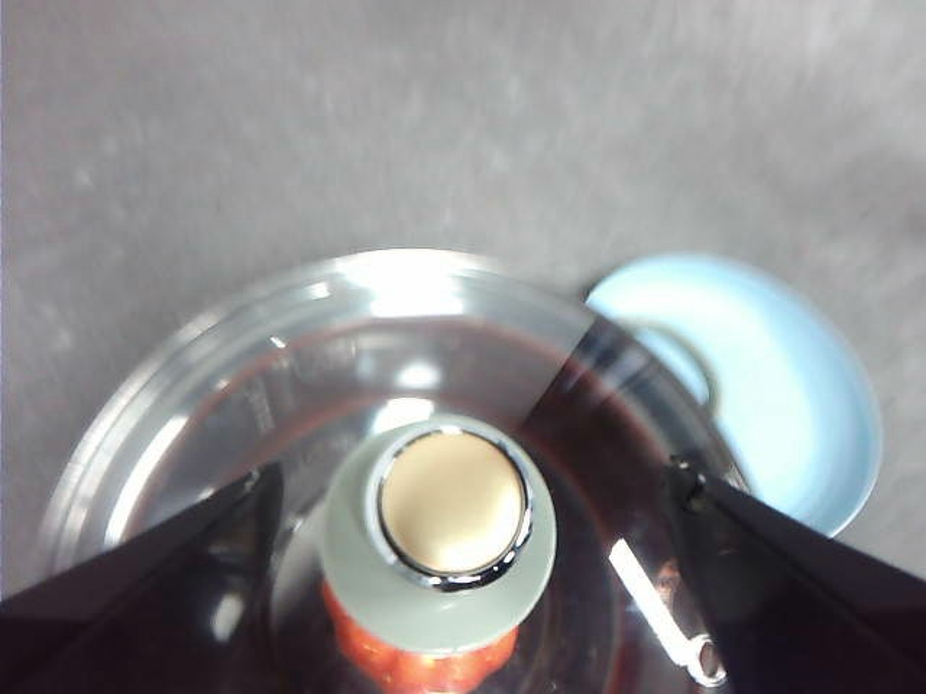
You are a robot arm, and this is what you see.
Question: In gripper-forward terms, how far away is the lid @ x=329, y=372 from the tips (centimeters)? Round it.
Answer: ~15 cm

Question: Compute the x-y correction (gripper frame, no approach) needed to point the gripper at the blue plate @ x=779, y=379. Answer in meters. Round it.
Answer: right: 0.21 m and down: 0.11 m

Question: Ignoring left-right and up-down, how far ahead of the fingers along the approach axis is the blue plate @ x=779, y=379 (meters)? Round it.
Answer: ~0.30 m

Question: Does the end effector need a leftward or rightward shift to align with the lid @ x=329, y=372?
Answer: left

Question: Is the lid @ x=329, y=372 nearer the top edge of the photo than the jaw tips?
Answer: yes

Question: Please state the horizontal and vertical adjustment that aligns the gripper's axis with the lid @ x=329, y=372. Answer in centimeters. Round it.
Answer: left: 6 cm and down: 4 cm

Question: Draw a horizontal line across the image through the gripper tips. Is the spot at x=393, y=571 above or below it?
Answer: below

